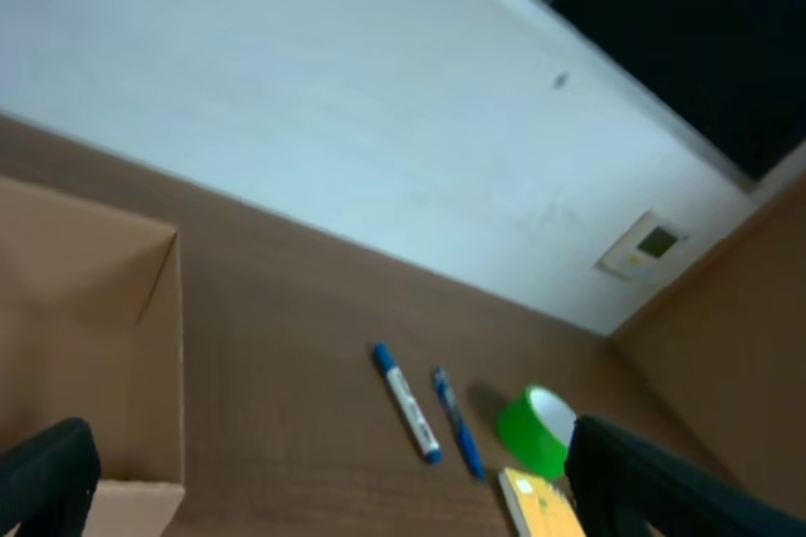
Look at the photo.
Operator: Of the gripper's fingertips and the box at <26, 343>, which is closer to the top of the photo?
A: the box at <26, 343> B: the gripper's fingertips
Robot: A
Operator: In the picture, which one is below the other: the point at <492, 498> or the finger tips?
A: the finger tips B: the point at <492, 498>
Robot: B
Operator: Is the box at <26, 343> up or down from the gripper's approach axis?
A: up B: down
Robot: B
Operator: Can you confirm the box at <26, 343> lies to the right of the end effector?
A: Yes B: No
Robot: B
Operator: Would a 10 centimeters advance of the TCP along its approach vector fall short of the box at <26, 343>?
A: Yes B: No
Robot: A
